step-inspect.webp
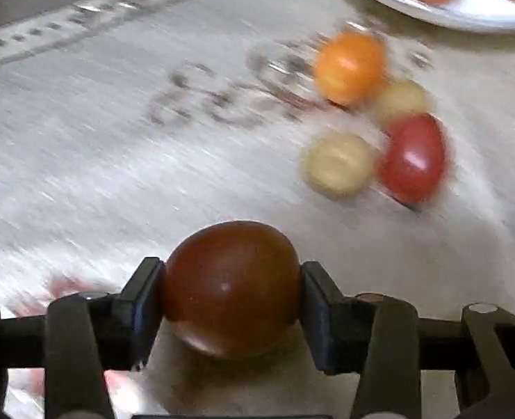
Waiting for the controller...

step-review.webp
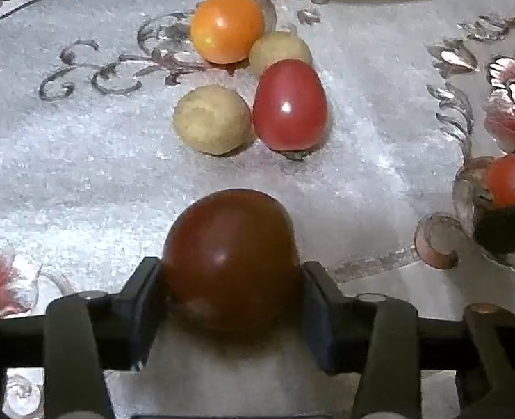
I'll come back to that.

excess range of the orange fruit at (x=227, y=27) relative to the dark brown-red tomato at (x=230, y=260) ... 0.07 m
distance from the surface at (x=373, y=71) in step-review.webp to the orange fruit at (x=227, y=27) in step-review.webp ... 0.07 m
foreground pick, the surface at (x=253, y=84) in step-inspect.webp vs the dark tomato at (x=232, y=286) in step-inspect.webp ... The dark tomato at (x=232, y=286) in step-inspect.webp
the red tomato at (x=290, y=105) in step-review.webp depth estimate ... 0.18 m
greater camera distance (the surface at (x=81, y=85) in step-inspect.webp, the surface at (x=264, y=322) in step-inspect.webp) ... The surface at (x=81, y=85) in step-inspect.webp
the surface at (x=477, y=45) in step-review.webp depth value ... 0.23 m
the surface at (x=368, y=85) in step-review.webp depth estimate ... 0.22 m
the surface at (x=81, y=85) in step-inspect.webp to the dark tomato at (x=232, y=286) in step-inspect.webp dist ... 0.15 m
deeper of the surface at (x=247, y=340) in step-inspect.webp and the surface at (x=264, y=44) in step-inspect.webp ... The surface at (x=264, y=44) in step-inspect.webp
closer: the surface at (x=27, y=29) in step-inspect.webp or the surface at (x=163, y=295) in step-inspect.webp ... The surface at (x=163, y=295) in step-inspect.webp
